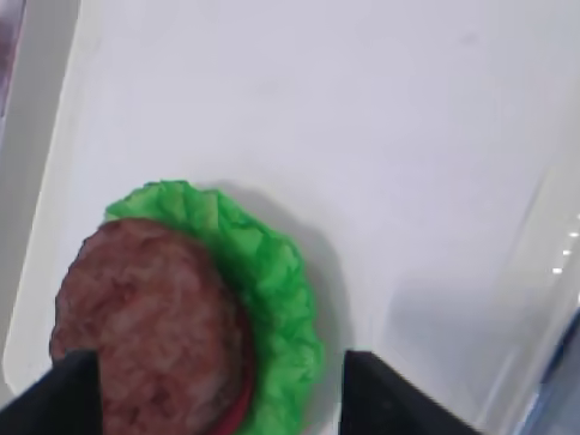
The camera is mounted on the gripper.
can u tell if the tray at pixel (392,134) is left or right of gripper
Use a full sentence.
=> Measured against the claw, the tray at pixel (392,134) lies right.
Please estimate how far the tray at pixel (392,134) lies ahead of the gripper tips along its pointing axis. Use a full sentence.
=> Along where the gripper points, the separation between its tips and the tray at pixel (392,134) is 104 mm.
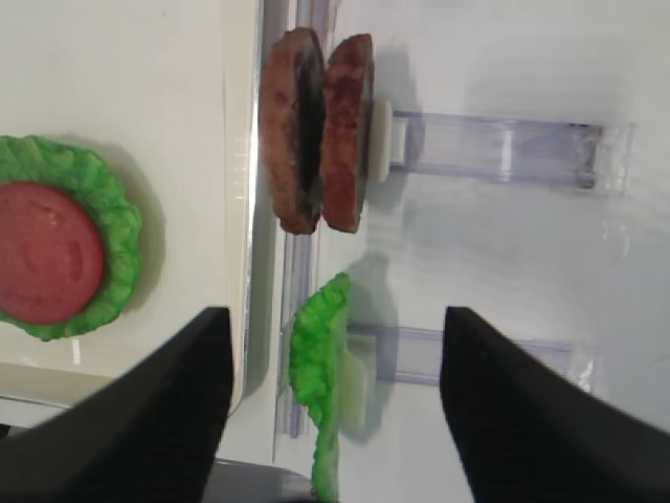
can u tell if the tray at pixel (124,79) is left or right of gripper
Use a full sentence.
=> Measured against the claw, the tray at pixel (124,79) lies left.
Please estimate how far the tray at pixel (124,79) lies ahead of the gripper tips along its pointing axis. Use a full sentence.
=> Along where the gripper points, the separation between its tips and the tray at pixel (124,79) is 208 mm.
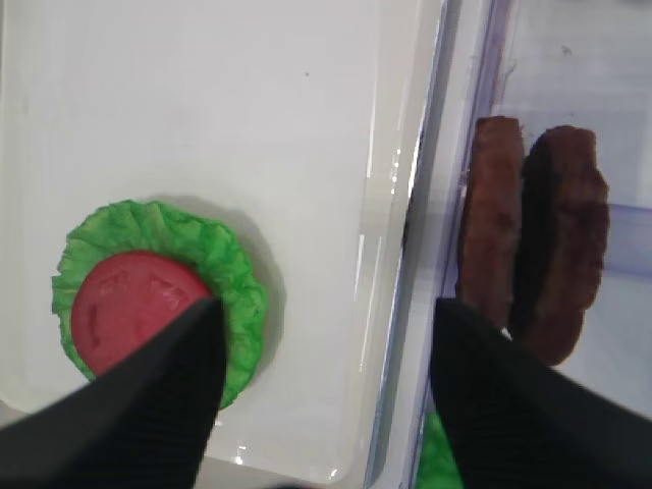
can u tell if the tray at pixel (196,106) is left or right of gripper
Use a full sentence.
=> Measured against the claw, the tray at pixel (196,106) lies left.
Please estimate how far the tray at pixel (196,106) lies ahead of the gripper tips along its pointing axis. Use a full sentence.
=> Along where the gripper points, the separation between its tips and the tray at pixel (196,106) is 169 mm.
